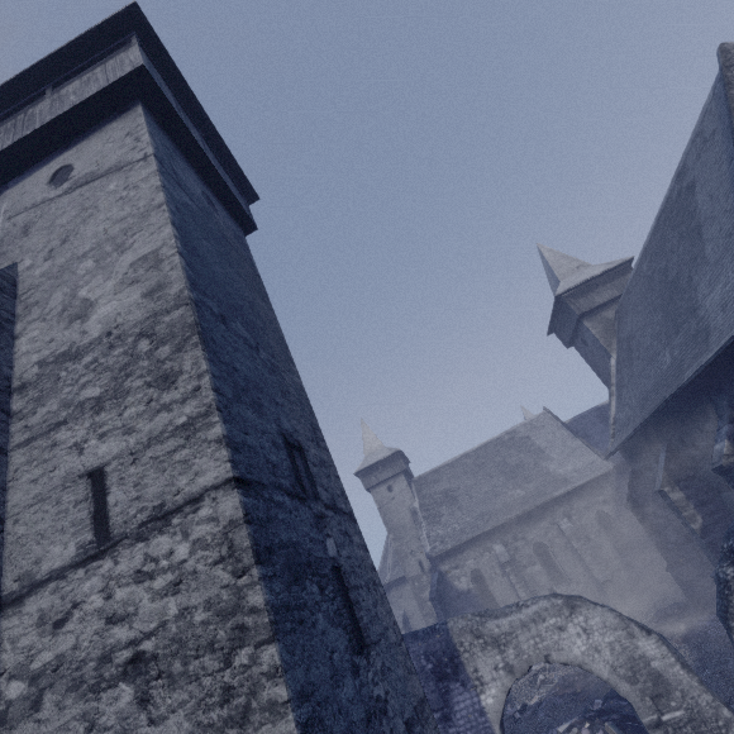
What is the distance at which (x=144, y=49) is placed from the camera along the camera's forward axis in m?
7.54

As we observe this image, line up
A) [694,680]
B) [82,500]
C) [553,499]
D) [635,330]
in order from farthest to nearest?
[553,499] → [635,330] → [694,680] → [82,500]

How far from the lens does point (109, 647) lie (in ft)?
10.3

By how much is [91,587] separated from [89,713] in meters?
0.87

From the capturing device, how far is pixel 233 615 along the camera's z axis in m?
2.97

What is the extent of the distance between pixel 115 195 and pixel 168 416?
13.2ft

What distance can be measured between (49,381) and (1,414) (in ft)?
2.02

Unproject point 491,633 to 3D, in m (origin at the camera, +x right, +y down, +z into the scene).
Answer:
(2.94, 6.34, 9.65)

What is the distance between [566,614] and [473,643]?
2239 millimetres

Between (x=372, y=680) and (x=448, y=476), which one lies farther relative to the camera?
(x=448, y=476)

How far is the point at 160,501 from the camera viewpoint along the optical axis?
3545 millimetres

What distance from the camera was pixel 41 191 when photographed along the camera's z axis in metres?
6.62

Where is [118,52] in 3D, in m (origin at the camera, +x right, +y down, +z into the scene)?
(-4.44, -5.60, 7.13)

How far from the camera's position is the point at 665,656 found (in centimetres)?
843

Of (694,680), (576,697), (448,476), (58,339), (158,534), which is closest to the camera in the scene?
(158,534)

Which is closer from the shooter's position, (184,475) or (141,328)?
(184,475)

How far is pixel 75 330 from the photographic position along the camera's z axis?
4.87m

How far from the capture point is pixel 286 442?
5127mm

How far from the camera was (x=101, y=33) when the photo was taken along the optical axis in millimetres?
7212

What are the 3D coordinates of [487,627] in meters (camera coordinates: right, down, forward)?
(2.88, 6.24, 9.74)

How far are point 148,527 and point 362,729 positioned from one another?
8.12ft

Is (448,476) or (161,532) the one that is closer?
(161,532)

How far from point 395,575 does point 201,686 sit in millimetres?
34091
